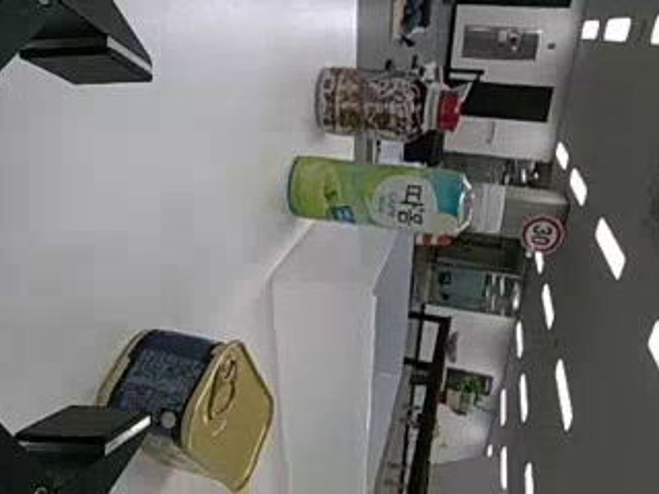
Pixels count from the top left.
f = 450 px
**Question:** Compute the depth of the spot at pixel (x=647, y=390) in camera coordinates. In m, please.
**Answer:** It's roughly 3.821 m from the lens.

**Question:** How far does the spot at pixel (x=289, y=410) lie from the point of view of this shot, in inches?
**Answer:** Somewhere near 17.7 in.

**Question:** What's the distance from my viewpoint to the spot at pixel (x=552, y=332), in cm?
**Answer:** Somewhere near 723.4 cm.

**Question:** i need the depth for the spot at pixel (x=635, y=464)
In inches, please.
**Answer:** The depth is 152.3 in.

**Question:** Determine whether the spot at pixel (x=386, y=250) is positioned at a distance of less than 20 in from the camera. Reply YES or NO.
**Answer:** YES

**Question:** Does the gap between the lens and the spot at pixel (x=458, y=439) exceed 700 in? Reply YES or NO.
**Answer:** NO

